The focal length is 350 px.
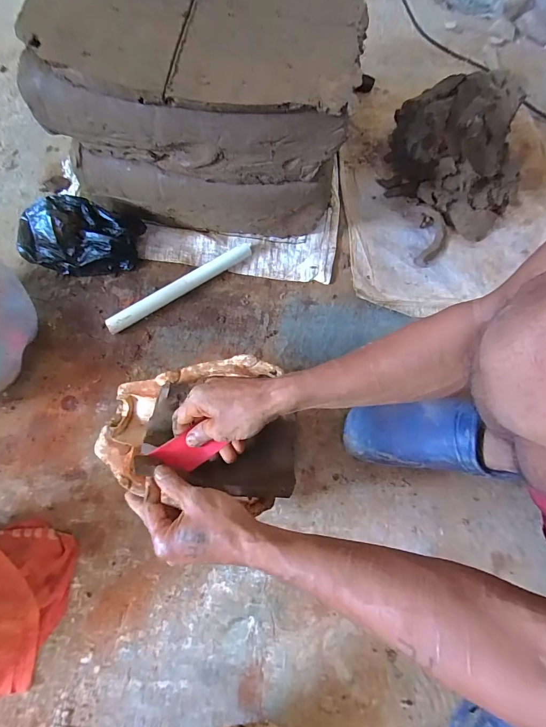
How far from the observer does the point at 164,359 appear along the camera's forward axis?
54.3 centimetres

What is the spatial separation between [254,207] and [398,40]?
65.9cm

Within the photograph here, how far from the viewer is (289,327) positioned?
578 mm

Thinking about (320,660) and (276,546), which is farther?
(320,660)

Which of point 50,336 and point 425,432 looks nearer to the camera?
point 425,432

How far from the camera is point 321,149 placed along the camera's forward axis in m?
0.439

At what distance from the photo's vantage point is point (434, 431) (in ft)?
1.540

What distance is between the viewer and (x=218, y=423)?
0.375 metres

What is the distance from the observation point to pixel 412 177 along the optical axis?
65.6 cm

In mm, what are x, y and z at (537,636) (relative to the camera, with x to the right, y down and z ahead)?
(177, 181, 259)

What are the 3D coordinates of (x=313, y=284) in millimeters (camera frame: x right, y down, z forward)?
(69, -142, 608)

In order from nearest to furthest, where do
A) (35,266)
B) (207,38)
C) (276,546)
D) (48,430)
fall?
(276,546), (207,38), (48,430), (35,266)

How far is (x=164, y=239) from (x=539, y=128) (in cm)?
81.5

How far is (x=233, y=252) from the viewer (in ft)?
1.969

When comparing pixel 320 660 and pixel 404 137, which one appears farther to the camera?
pixel 404 137

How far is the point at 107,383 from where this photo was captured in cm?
52.0

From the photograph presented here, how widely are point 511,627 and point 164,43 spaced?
661 mm

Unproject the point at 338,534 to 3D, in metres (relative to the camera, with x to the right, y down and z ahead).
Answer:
(0.085, 0.221, 0.486)

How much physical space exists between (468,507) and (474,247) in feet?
1.462

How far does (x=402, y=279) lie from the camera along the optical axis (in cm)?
62.5

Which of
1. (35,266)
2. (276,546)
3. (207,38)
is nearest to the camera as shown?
(276,546)

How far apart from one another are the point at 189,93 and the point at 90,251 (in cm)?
29.0

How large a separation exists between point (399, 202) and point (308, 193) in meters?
0.243
